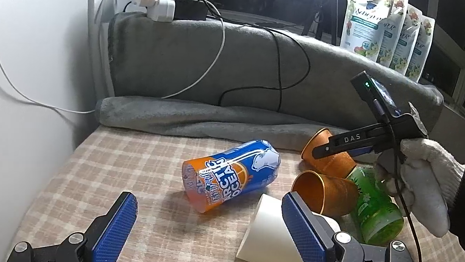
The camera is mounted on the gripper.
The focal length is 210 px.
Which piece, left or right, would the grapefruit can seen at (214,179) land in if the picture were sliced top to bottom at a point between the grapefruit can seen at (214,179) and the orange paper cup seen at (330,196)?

left

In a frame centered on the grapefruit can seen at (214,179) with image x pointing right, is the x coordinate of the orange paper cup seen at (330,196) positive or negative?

positive

